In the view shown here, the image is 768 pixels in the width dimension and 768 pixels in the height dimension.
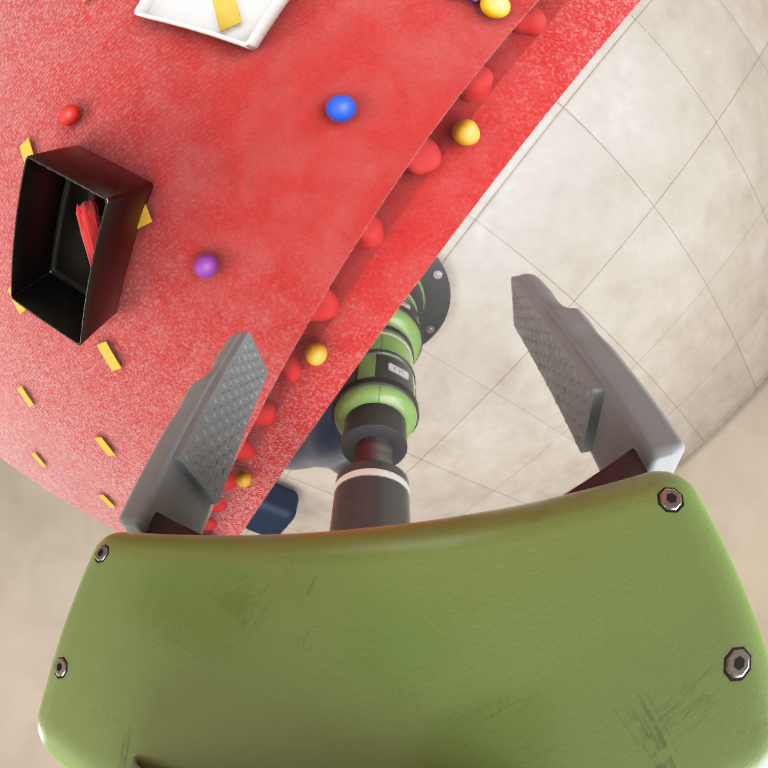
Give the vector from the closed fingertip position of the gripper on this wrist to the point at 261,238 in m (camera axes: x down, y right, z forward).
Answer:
(-0.122, -0.120, 0.194)

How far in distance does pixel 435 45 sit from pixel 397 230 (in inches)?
8.14

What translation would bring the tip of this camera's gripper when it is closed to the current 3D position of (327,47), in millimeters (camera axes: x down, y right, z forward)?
(-268, -47, 84)

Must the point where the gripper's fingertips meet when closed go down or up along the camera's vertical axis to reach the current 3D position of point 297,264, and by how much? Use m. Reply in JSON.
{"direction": "up", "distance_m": 0.098}

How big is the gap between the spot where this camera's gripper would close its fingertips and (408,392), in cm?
51.0

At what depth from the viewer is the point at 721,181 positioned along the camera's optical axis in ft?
2.62

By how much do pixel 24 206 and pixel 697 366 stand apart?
2072 mm

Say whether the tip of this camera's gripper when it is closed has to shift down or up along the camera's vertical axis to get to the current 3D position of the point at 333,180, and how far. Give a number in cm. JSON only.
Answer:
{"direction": "up", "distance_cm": 16.4}

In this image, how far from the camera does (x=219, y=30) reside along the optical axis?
0.673 ft

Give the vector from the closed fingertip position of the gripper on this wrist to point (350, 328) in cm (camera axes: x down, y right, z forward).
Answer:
(-4.8, -4.1, 32.3)

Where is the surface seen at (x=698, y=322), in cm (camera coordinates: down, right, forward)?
(-25.3, 129.5, 114.3)

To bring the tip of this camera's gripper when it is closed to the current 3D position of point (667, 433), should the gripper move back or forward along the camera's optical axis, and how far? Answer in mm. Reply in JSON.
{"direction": "back", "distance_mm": 85}

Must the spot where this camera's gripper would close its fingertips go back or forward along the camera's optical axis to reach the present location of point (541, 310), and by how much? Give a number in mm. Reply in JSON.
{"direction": "back", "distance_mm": 38}

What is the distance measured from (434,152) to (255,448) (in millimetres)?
518

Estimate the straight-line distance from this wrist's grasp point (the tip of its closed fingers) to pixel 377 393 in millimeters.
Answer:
484

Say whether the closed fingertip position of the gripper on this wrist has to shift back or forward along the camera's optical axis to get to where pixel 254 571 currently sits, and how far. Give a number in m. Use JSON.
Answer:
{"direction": "back", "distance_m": 0.099}

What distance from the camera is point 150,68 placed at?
8.64 inches

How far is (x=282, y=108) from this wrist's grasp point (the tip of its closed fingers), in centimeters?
26.8

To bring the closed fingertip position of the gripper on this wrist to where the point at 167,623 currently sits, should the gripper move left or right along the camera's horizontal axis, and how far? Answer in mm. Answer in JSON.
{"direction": "left", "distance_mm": 30}

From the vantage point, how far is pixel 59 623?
1092 mm
